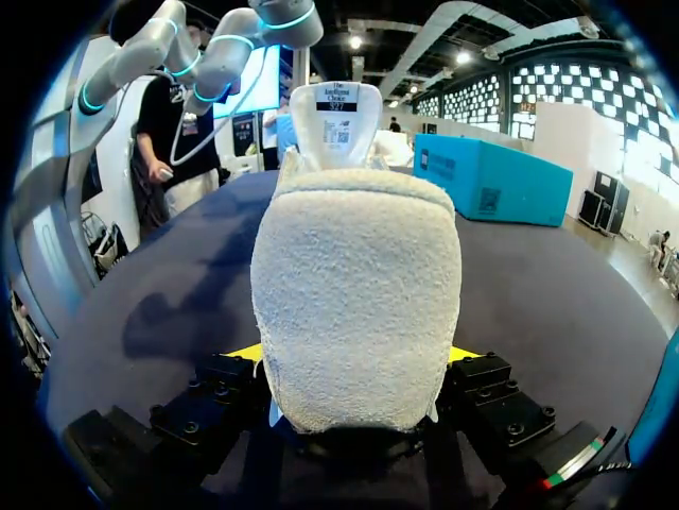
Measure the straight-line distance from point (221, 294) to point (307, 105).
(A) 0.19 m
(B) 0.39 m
(A) 0.19 m
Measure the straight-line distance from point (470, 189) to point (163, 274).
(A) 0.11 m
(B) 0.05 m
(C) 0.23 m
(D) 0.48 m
(D) 0.48 m
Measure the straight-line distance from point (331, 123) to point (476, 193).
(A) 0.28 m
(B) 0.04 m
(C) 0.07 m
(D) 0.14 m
(A) 0.28 m
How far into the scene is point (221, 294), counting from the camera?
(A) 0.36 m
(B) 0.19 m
(B) 0.19 m
